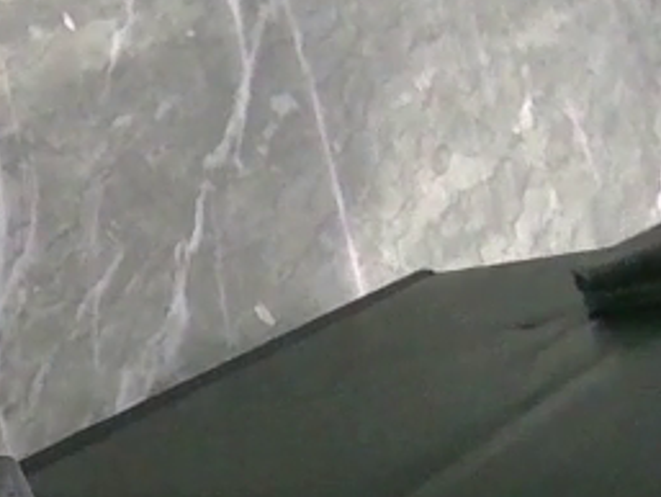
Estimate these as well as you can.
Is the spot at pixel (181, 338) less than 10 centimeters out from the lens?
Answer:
Nope.
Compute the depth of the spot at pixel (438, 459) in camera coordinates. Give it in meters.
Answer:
~0.124 meters.
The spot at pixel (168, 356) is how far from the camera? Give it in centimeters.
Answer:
~22.5 centimeters.
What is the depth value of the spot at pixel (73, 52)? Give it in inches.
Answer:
~9.0 inches.
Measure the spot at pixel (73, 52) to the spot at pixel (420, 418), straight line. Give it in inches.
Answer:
~4.9 inches.
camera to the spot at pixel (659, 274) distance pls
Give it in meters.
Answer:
~0.161 meters.
